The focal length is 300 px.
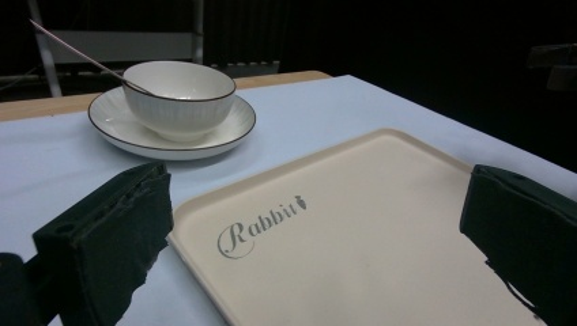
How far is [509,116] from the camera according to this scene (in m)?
0.89

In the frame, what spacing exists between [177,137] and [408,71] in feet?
3.65

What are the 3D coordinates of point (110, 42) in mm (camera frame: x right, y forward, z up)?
(-900, 1485, 612)

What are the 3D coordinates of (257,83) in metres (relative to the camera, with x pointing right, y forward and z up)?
(-0.064, 0.618, 0.167)

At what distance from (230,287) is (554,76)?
0.38 meters

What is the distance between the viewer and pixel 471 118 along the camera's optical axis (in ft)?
3.23

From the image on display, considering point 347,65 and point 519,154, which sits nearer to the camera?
point 519,154

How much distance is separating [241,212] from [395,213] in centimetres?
15.8

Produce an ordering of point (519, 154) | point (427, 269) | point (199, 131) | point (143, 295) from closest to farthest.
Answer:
point (143, 295)
point (427, 269)
point (199, 131)
point (519, 154)

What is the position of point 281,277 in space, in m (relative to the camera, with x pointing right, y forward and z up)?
(-0.005, 0.216, -0.084)

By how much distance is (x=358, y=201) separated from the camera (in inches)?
12.18

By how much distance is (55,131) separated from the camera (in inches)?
12.46

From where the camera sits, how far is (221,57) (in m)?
2.44

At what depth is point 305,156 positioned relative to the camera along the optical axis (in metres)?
0.34

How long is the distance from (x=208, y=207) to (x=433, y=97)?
108.0 centimetres

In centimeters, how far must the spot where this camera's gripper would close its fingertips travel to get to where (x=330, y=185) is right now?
21.4

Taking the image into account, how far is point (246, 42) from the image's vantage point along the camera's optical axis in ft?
8.29

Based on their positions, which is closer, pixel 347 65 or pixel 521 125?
pixel 521 125

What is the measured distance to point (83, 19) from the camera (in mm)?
1627

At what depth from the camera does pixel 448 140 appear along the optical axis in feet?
1.64

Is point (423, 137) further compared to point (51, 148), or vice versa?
point (423, 137)

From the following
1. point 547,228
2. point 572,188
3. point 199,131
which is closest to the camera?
point 547,228

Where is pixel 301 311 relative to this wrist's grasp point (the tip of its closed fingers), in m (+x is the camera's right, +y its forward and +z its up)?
(-0.001, 0.083, -0.092)

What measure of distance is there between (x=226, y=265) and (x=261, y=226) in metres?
0.05

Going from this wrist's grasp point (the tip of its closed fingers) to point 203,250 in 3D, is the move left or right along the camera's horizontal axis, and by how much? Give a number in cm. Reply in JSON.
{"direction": "left", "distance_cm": 7.3}

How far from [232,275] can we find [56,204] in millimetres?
155

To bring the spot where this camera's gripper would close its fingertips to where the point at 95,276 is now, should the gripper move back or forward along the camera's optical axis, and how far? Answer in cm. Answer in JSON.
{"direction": "back", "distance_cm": 5.5}
